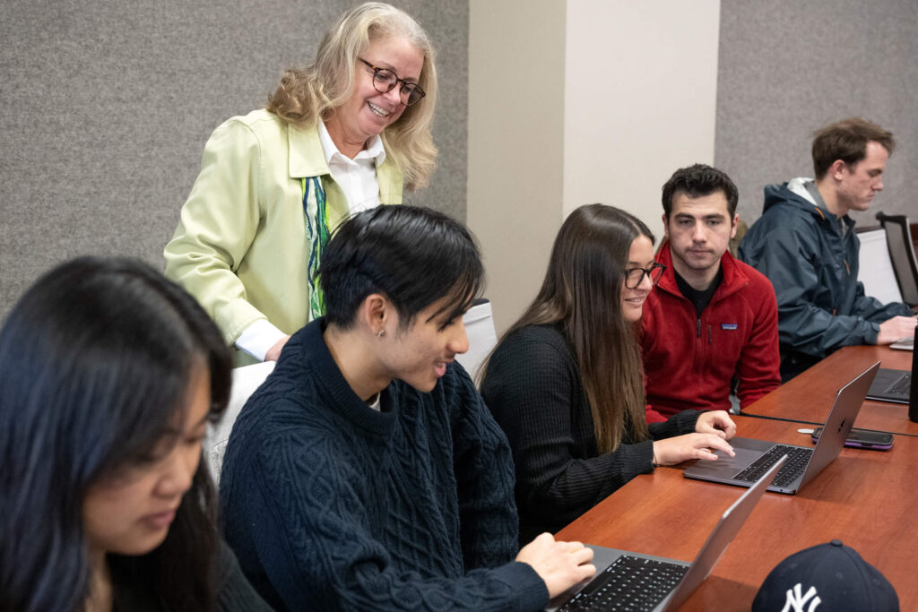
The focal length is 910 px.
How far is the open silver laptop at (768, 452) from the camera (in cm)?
166.6
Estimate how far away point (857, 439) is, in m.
1.843
